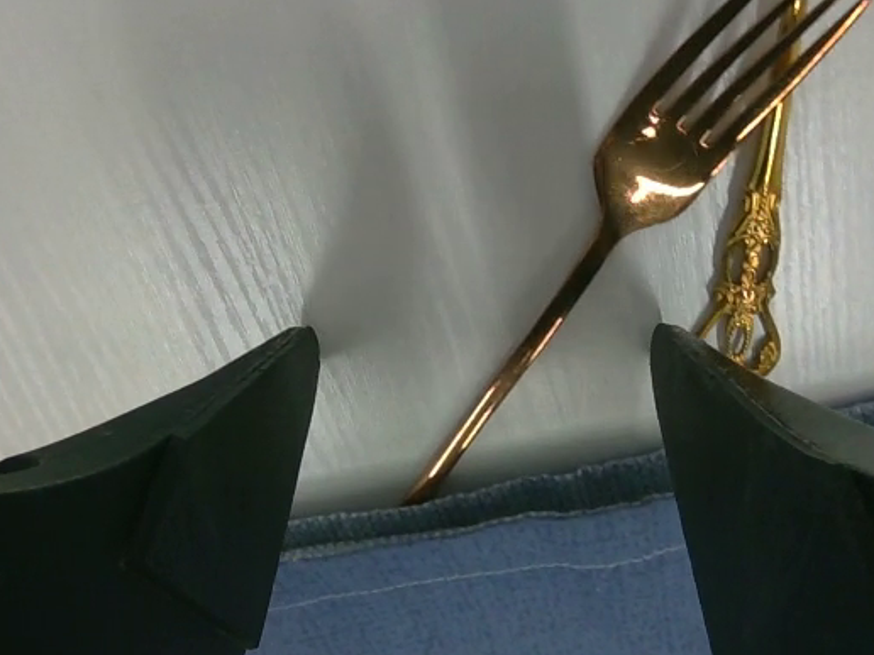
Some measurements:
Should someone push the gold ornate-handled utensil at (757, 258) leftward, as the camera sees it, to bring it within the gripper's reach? yes
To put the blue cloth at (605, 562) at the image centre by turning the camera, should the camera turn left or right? right
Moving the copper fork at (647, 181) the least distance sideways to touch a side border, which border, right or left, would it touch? right
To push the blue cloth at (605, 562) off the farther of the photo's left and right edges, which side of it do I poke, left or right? right
